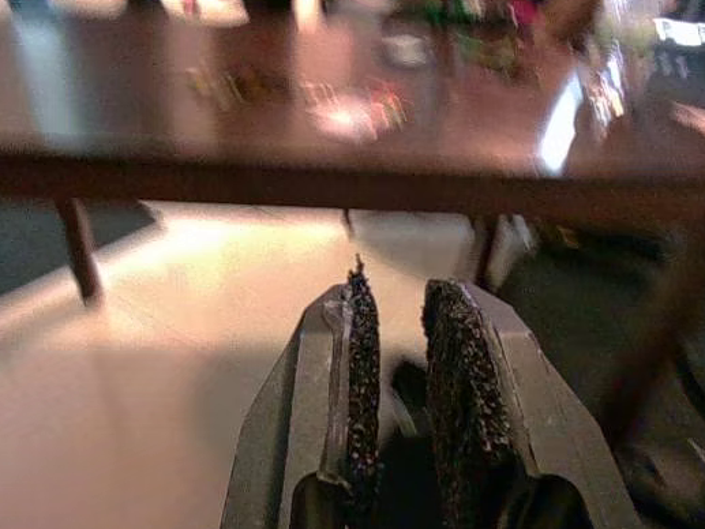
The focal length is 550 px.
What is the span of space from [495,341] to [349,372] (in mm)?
23

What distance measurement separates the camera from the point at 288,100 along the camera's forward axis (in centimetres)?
61.8

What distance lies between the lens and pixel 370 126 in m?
0.564

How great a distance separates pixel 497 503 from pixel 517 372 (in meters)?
0.017

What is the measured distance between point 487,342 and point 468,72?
80.5cm

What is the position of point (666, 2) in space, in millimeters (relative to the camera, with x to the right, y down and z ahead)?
(381, -319, 655)

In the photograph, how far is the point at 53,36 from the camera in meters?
0.838

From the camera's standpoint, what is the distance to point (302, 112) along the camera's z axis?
0.586 m

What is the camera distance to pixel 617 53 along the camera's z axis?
2.252 feet

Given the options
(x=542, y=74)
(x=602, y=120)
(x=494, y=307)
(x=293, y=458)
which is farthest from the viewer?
(x=542, y=74)

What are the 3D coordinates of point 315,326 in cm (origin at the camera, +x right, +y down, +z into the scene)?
(-0.6, 1.0, 8.7)

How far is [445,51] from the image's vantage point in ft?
3.055

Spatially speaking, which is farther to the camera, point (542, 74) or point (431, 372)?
point (542, 74)

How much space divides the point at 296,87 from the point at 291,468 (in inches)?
25.36

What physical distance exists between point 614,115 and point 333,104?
1.130 feet

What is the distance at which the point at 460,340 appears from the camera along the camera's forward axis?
0.089 meters

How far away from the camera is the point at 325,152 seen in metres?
0.502

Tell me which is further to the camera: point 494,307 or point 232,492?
point 494,307

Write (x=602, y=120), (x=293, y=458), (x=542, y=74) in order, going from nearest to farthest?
(x=293, y=458) < (x=602, y=120) < (x=542, y=74)

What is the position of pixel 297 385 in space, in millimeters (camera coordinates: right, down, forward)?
(-8, 17, 78)

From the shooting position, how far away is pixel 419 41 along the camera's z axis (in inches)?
38.59

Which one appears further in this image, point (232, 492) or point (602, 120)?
point (602, 120)
